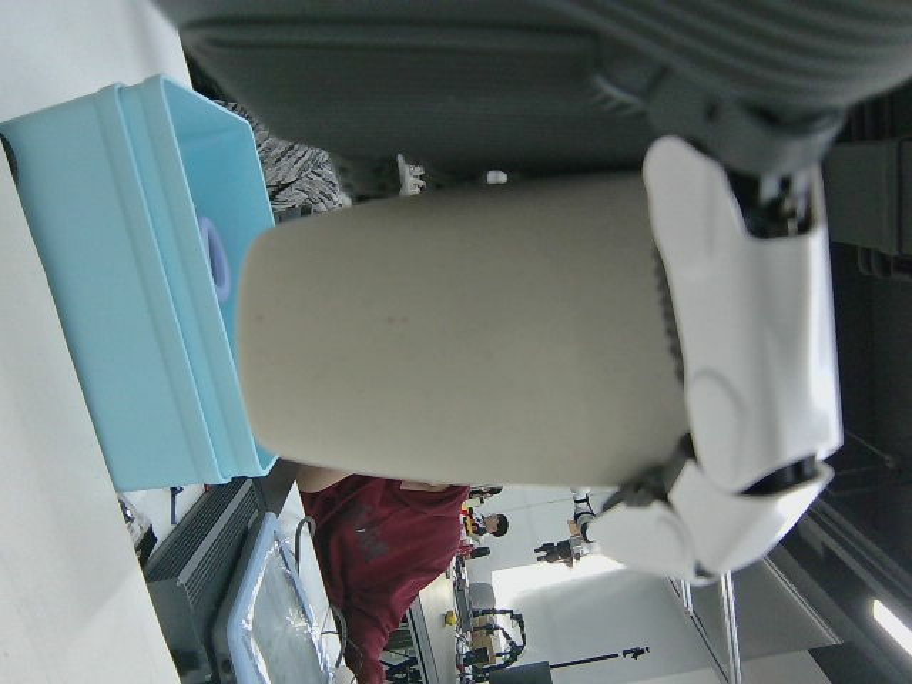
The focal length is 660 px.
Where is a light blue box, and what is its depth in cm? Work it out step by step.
Location: (144, 285)
Endpoints: (111, 86), (231, 477)
Apparent size = √((231 − 111)² + (477 − 86)²) = 409 px
Real size ≈ 31.2 cm
Distance = focal length × real size / apparent size = 660 × 31.2 / 409 = 50.3 cm
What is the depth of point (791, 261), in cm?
8.0
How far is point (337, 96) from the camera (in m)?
0.102
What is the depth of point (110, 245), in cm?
50.4
